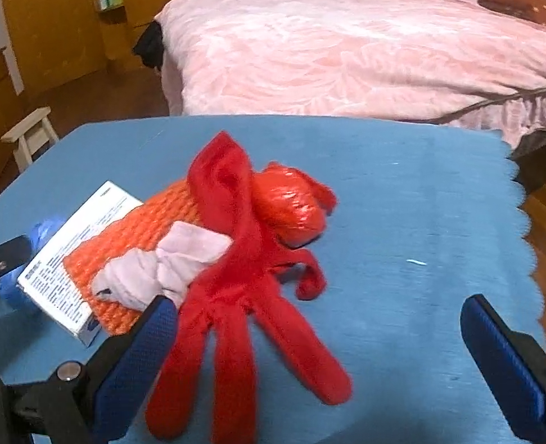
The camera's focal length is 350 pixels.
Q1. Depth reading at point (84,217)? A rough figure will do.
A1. 21 cm

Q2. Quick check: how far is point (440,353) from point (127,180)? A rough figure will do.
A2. 31 cm

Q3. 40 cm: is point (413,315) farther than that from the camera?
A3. no

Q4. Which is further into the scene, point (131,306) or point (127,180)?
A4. point (127,180)

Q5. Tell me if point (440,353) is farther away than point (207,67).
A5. no

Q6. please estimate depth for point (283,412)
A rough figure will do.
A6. 15 cm

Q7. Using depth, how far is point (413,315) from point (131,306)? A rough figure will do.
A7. 16 cm

